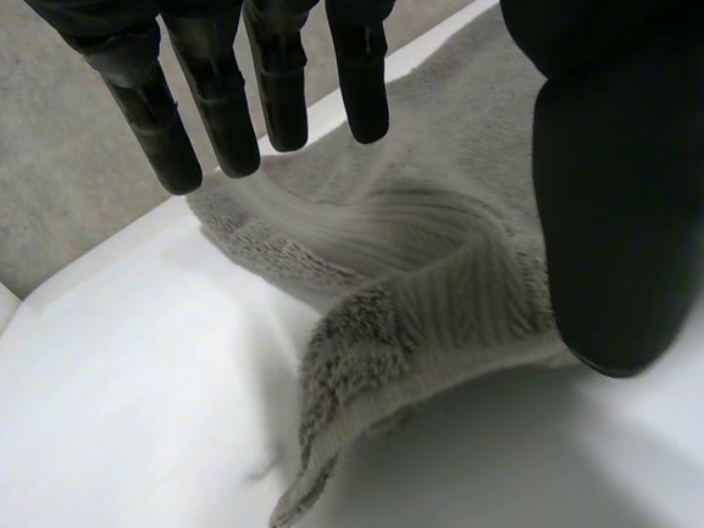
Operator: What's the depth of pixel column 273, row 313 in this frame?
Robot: 25 cm
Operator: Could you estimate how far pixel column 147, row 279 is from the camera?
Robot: 41 cm
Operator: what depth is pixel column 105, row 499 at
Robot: 20 cm
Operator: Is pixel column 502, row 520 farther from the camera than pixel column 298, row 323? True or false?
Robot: false
